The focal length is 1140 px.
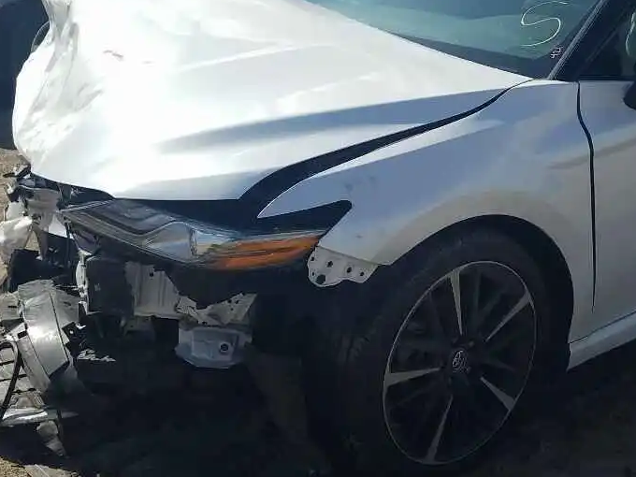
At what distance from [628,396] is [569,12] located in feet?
4.34

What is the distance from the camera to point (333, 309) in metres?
3.00

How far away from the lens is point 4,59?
7.33 metres

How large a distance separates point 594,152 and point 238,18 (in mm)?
1300

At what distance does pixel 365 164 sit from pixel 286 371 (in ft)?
1.97

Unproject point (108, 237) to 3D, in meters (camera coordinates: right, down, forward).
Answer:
(-0.53, -0.01, 3.03)

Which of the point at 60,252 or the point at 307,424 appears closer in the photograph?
the point at 307,424

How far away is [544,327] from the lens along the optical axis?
11.1 feet

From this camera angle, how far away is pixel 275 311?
3052 millimetres

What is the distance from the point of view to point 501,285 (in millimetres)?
3234

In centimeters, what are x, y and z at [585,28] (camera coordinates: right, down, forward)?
(83, -66, 349)

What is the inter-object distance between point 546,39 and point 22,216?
1.93 meters

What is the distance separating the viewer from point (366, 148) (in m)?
3.02

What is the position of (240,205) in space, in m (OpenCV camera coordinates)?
(-0.19, -0.08, 2.91)

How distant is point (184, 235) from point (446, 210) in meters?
0.68

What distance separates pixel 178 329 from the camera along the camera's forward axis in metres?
3.17

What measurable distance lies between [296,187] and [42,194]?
1077 mm

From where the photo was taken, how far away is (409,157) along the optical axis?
3011mm

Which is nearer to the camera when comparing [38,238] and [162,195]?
[162,195]

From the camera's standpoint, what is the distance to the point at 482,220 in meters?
3.15

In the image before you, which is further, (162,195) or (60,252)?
(60,252)
